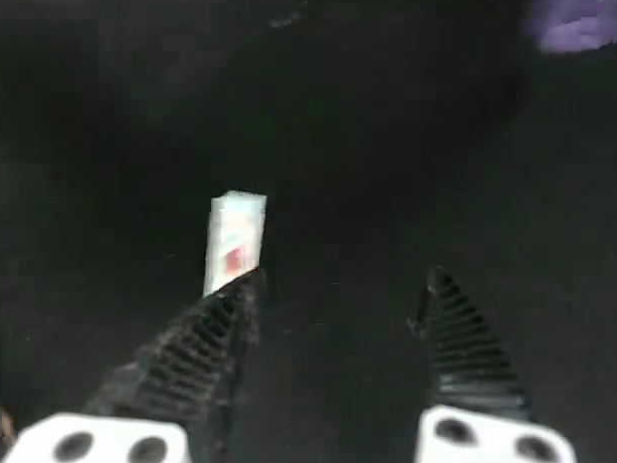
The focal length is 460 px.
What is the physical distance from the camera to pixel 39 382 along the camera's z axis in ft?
0.614

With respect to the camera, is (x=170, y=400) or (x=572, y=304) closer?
(x=170, y=400)

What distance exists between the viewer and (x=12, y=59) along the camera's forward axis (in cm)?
17.5

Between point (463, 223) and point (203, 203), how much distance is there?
4.76 inches

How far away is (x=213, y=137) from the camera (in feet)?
0.633

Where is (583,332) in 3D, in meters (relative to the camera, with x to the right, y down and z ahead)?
(0.138, 0.051, 0.234)

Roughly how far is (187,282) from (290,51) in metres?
0.109

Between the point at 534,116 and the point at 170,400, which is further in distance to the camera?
the point at 534,116

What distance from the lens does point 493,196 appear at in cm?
22.0

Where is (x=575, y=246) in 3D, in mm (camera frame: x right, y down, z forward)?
(132, 7, 230)

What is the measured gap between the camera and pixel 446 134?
213 millimetres

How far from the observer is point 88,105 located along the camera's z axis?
18.2 cm

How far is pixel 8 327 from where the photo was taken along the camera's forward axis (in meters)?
0.184

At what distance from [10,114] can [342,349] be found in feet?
0.554

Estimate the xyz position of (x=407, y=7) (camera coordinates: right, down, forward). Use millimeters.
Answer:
(44, -100, 202)

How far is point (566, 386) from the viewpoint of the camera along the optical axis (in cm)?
23.6

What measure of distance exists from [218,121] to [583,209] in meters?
0.182

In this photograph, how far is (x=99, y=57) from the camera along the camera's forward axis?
181 mm

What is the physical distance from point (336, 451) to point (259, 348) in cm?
6.2

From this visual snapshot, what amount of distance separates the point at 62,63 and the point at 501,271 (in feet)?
0.701

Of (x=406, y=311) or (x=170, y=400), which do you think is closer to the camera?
(x=170, y=400)
